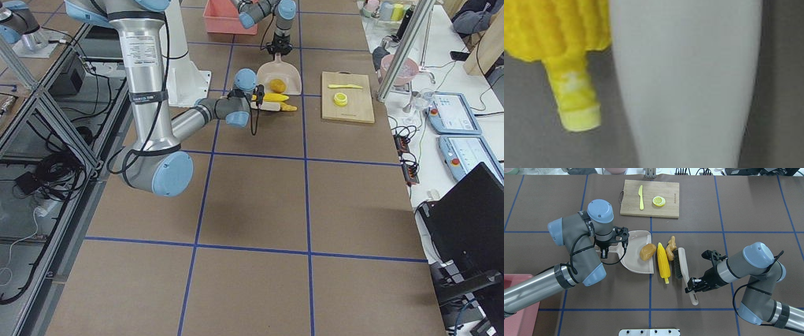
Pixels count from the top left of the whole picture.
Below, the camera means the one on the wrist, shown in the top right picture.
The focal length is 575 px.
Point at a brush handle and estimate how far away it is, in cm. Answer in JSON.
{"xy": [686, 73], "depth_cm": 11.5}
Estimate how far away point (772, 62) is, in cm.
20.9
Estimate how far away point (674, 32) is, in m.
0.114
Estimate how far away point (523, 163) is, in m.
0.293
